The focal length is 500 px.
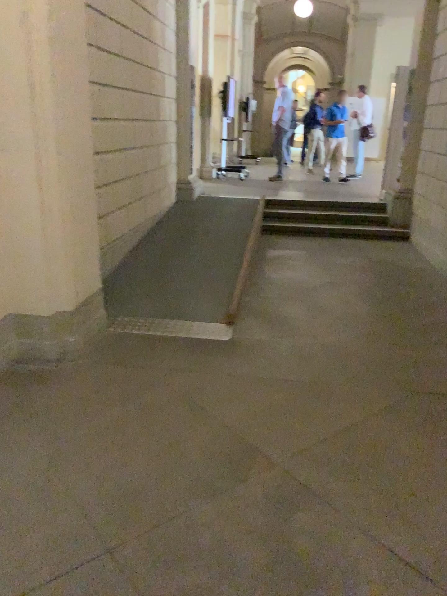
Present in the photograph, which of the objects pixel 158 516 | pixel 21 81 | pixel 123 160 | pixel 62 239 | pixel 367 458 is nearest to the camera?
pixel 158 516

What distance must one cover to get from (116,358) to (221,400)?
830 mm

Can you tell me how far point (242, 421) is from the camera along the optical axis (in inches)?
103

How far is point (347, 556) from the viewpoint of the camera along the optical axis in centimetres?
181

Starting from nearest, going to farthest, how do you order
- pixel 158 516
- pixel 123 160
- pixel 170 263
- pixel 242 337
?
pixel 158 516, pixel 242 337, pixel 123 160, pixel 170 263

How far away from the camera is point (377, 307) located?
14.0ft

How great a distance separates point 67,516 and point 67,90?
2281 mm

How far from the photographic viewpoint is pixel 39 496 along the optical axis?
2055mm

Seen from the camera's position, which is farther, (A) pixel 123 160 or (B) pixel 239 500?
(A) pixel 123 160

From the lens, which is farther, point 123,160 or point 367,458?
point 123,160

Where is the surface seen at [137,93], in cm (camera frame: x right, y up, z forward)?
(-85, 198, 495)

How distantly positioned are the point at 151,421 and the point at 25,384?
2.78 feet

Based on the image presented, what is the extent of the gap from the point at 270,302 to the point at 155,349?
4.23 ft

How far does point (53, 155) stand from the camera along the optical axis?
9.36 ft

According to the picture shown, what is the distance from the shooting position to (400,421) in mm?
2641

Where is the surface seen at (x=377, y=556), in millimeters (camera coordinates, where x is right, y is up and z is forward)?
(565, -968, 1814)

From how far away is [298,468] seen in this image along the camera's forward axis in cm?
227

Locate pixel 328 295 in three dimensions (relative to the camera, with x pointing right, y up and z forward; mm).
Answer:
(961, -38, 4512)

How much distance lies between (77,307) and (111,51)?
7.77 ft

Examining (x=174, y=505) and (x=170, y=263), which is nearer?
(x=174, y=505)

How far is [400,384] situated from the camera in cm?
303

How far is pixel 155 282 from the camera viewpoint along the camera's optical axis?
451 cm

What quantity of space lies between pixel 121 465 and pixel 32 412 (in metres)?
0.68
